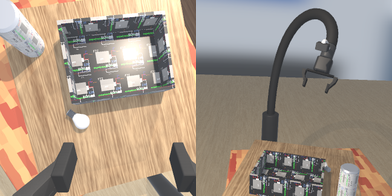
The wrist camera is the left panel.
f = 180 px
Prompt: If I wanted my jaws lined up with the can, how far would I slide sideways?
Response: left by 6.7 inches

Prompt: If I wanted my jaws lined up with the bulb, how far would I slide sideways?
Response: left by 3.8 inches

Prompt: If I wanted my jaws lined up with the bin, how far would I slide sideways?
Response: left by 0.6 inches

